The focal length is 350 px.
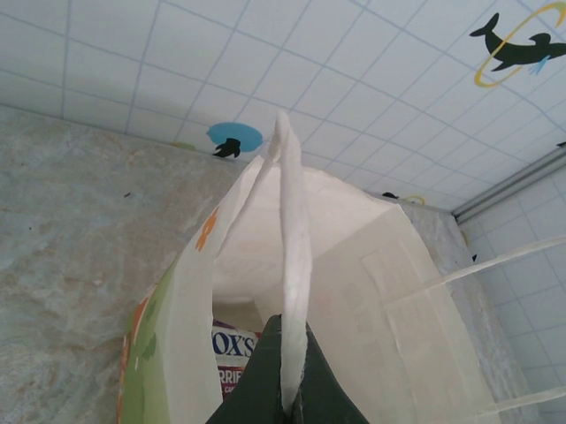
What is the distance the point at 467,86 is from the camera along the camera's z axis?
523 millimetres

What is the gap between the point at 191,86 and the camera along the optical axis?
45.1 centimetres

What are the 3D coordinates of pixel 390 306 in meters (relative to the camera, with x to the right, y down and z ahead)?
(0.077, 0.067, 0.246)

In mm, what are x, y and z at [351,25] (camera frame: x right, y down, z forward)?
(83, -225, 411)

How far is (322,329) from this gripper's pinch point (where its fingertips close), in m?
0.22

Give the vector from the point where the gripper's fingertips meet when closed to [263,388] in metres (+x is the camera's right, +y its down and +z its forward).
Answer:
(-0.005, -0.003, -0.036)

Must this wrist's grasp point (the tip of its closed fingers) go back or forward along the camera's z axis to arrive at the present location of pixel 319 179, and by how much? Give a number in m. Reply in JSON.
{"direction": "forward", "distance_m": 0.120}

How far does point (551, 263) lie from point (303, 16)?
70.0 cm

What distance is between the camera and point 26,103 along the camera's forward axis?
429 mm

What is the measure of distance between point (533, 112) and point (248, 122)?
1.634 ft

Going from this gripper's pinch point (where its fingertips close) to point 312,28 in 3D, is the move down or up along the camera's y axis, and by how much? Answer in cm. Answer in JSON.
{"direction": "up", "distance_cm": 25.2}

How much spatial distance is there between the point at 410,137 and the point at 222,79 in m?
0.35

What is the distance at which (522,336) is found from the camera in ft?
2.39

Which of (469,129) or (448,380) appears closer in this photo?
(448,380)

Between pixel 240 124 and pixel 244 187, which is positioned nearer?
pixel 244 187

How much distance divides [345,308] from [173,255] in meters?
0.23

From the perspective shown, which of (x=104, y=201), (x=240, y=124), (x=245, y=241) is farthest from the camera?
(x=240, y=124)

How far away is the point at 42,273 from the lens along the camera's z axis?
0.34 meters

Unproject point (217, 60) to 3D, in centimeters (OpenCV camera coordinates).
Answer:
(-8.0, -18.8, 42.4)

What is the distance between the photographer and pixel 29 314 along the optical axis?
31.8 centimetres

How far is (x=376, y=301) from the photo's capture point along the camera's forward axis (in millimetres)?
255

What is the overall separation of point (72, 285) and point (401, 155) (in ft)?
1.84

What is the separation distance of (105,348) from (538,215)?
842mm

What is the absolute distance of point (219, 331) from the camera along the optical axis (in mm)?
327

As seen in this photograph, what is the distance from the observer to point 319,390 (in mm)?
58

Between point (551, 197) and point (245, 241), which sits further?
point (551, 197)

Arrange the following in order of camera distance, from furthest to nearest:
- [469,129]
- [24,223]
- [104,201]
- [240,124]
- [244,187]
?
[469,129], [240,124], [104,201], [24,223], [244,187]
